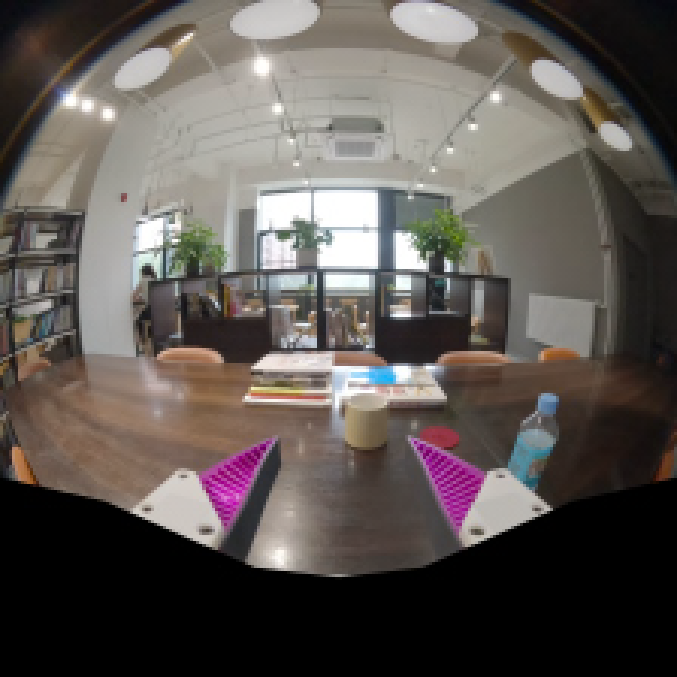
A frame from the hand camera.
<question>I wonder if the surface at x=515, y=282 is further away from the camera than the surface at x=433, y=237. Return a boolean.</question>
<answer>True</answer>
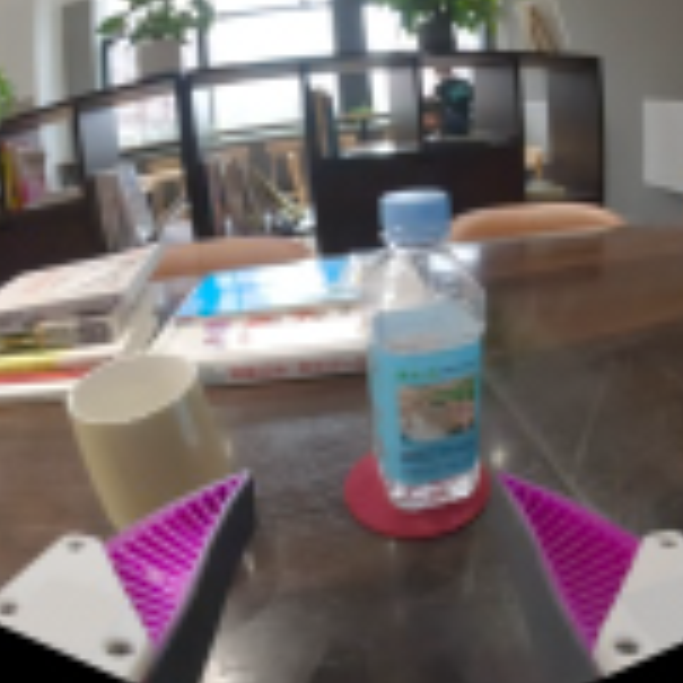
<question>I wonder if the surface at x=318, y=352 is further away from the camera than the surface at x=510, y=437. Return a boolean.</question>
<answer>True</answer>
